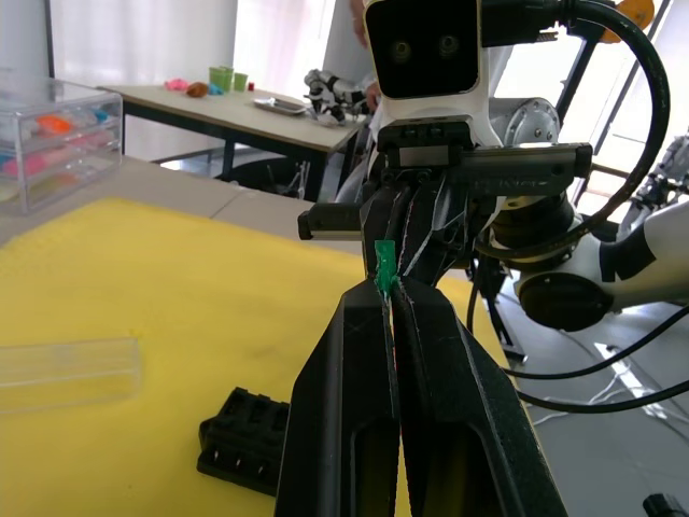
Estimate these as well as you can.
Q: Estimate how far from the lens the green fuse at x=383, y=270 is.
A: I'd estimate 10.0 cm.
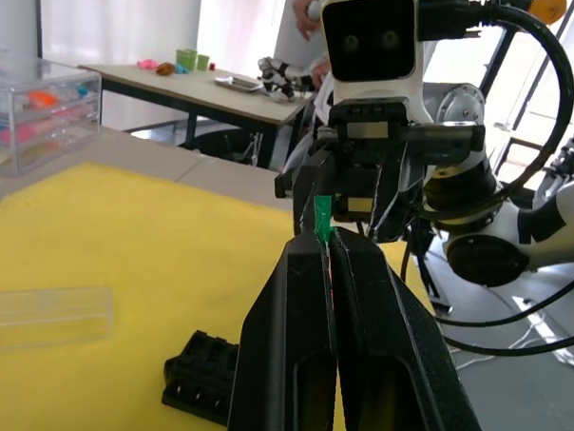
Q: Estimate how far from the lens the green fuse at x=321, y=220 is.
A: I'd estimate 9.7 cm.
